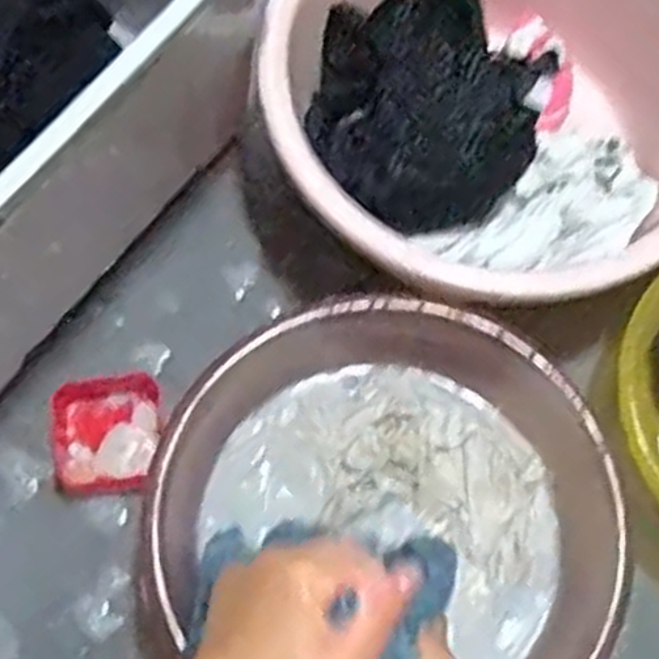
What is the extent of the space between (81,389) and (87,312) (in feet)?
0.231

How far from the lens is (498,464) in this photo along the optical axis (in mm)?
763

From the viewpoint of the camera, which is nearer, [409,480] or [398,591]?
[398,591]

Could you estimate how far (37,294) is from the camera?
0.828 meters

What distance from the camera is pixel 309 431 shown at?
0.765 m

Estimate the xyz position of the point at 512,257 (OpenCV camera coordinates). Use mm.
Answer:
(155, -61, 818)

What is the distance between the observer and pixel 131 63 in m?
0.608

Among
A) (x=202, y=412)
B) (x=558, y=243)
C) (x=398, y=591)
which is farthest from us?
(x=558, y=243)

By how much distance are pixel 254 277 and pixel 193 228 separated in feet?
0.240

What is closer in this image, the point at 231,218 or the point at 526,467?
the point at 526,467

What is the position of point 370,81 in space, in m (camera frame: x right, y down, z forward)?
(0.036, -0.215, 0.849)

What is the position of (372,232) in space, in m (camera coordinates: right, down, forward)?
(0.033, -0.073, 0.738)

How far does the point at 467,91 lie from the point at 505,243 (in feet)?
0.439

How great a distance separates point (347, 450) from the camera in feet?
2.486

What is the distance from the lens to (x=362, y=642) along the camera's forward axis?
0.428 meters

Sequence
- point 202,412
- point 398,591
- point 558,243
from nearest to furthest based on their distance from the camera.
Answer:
point 398,591 → point 202,412 → point 558,243

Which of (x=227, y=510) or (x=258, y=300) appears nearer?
(x=227, y=510)

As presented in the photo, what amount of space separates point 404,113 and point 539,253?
16.5cm

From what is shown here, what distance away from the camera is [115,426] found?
0.820 m

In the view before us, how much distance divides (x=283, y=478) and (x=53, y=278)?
265 millimetres

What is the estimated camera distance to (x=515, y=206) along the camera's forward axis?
0.826 m

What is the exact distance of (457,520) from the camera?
752mm

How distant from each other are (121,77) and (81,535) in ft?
1.246
